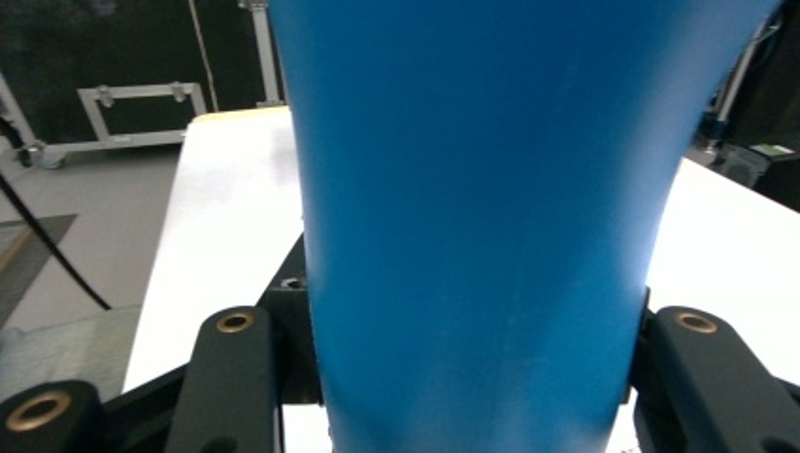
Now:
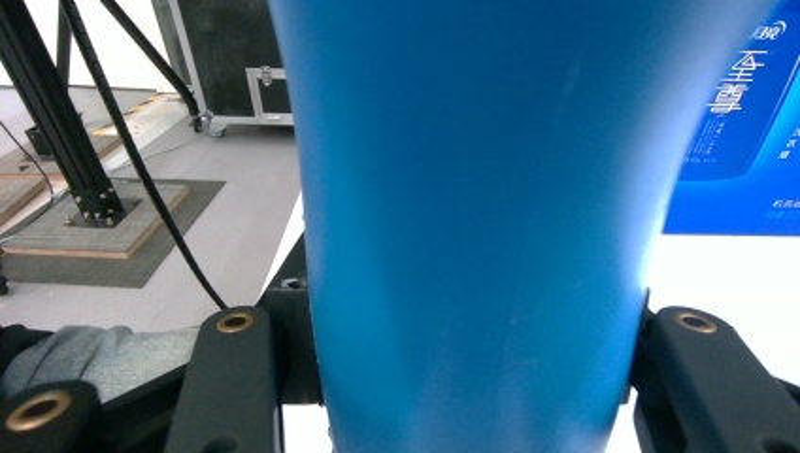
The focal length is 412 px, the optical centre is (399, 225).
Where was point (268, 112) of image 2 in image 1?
[116, 134]
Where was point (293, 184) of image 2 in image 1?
[160, 206]
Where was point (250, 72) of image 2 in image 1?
[84, 94]
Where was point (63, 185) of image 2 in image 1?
out of view
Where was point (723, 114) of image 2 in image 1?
hidden
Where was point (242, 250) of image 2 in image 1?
[113, 279]
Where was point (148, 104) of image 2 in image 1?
out of view
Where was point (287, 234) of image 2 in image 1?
[171, 209]
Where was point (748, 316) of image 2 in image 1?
hidden
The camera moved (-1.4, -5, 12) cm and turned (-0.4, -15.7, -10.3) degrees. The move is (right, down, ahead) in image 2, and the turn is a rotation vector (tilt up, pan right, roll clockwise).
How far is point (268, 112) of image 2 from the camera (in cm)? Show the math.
Match in image 1: (116, 134)
Lens distortion: small
Corrected for the turn = (116, 134) rotated by (0.4, 15.7, 10.3) degrees = (276, 109)
Parallax in x = 276 - 268 = 8 px, too small to triangulate
Depth by eye ~ 187.1 cm
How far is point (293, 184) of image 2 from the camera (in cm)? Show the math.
Match in image 1: (160, 206)
Lens distortion: small
Corrected for the turn = (160, 206) rotated by (0.4, 15.7, 10.3) degrees = (299, 177)
Parallax in y = 177 - 184 = -7 px, too small to triangulate
Depth by eye ~ 165.4 cm
